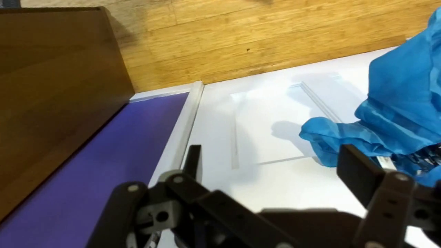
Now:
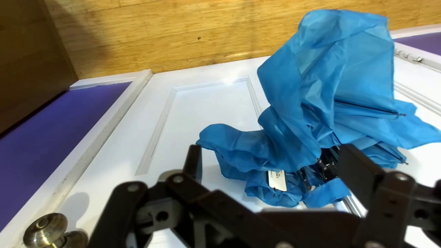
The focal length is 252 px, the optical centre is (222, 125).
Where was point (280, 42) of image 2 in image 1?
[327, 49]
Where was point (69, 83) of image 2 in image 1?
[129, 96]
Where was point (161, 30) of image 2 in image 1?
[213, 43]
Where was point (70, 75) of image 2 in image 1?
[129, 89]
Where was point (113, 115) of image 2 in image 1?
[186, 120]
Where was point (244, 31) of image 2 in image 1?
[291, 40]
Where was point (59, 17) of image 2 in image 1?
[121, 37]
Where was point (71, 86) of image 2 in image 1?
[130, 100]
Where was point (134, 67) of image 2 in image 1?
[187, 79]
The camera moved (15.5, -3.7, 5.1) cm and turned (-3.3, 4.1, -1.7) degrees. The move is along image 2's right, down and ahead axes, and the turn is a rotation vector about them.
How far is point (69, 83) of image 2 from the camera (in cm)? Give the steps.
Same point in image 1: (129, 96)
Lens distortion: small
Corrected for the turn = (129, 96) rotated by (3.3, -4.1, 1.7) degrees = (108, 77)
Shift in x = 108 - 69 = 39 px
Pixels from centre = 108 - 222 = -114 px
Depth = (focal length * move right - pixels from centre * move ahead) / shift = (252 * 15.5 - (-114) * 5.1) / 39 = (3906 - (-581.4)) / 39 = 4487.4 / 39 = 115.1 cm
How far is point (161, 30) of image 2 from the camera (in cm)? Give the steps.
Same point in image 1: (213, 43)
Lens distortion: small
Corrected for the turn = (213, 43) rotated by (3.3, -4.1, 1.7) degrees = (197, 26)
Shift in x = 197 - 161 = 36 px
Pixels from centre = 197 - 222 = -25 px
Depth = (focal length * move right - pixels from centre * move ahead) / shift = (252 * 15.5 - (-25) * 5.1) / 36 = (3906 - (-127.5)) / 36 = 4033.5 / 36 = 112.0 cm
